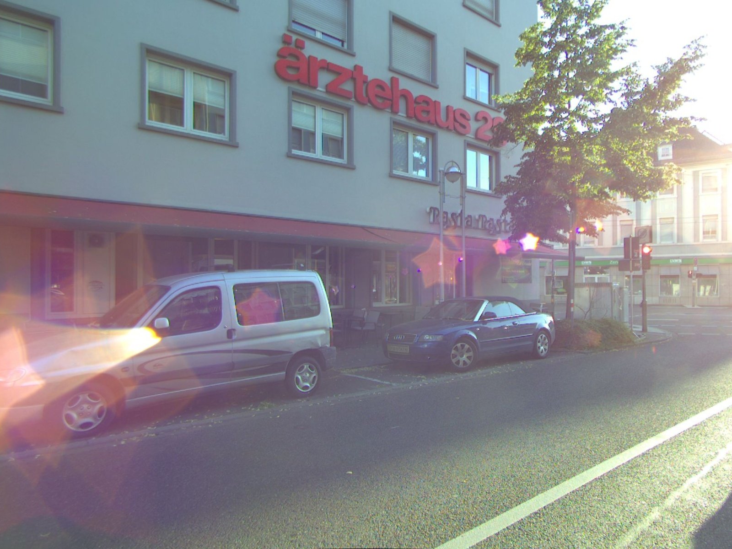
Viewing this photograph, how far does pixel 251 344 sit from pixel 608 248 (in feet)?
133

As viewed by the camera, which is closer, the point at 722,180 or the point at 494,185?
the point at 494,185

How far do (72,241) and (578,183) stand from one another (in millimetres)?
12435

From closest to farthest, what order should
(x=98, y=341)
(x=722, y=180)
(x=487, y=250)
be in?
1. (x=98, y=341)
2. (x=487, y=250)
3. (x=722, y=180)

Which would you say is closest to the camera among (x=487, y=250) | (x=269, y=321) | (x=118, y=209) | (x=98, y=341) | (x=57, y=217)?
(x=98, y=341)

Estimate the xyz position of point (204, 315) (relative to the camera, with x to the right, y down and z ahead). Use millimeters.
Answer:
(-2087, 512, 5857)

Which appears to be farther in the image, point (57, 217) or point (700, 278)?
point (700, 278)

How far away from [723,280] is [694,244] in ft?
11.0

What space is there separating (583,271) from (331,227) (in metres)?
35.6

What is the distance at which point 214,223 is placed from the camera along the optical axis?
8.62 meters

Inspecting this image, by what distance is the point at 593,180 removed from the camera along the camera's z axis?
36.6ft

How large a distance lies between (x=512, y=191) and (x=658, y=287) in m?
31.4

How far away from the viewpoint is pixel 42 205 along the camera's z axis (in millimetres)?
7452

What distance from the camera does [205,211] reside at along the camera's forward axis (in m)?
9.83

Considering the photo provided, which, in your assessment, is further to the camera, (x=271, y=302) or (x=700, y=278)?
(x=700, y=278)

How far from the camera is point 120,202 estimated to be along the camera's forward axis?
8884mm

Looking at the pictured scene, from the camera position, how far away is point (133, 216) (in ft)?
25.7

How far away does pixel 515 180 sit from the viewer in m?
13.5

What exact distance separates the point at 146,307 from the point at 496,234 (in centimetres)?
1372

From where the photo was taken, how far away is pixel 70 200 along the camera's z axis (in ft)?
27.0

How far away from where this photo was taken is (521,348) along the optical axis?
968cm

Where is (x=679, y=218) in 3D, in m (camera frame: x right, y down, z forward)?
(25.85, -4.38, 36.76)

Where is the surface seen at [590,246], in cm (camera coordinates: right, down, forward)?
(2005, -237, 3991)
